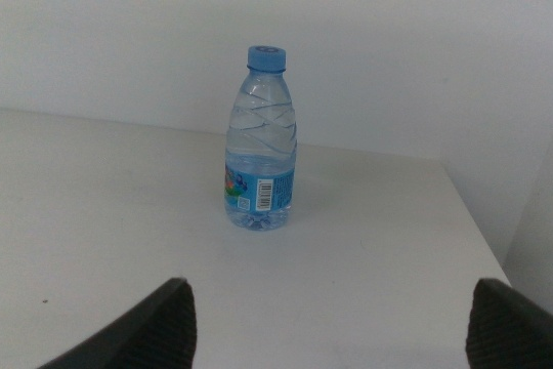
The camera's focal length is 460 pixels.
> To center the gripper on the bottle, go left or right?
left
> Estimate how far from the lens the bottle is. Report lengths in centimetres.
41.6
